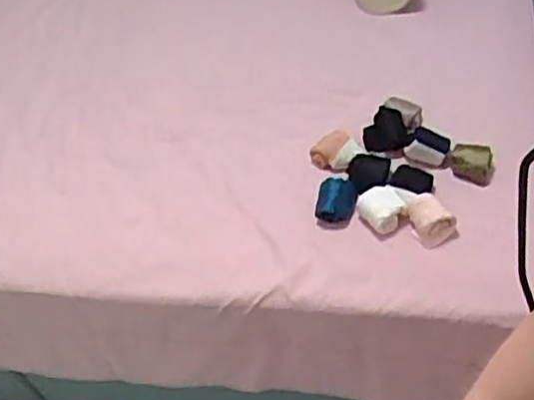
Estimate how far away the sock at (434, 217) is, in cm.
103.4
